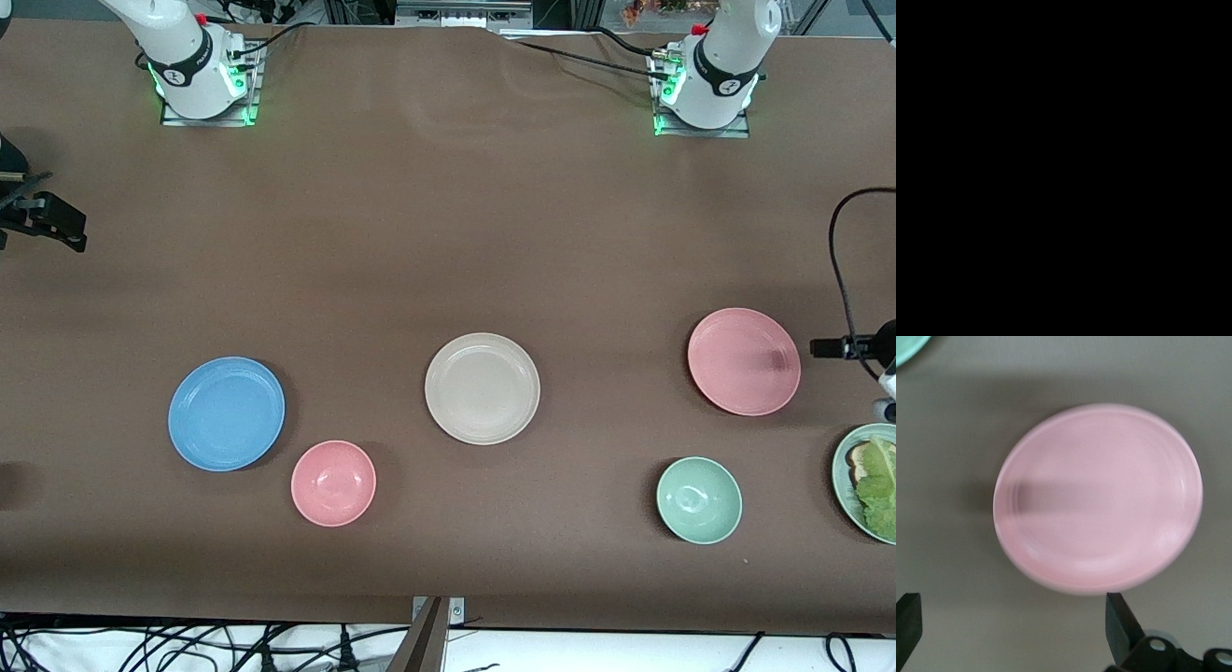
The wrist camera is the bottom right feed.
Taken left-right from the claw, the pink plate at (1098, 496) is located three inches to the right.
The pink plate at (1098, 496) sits twelve inches from the camera.
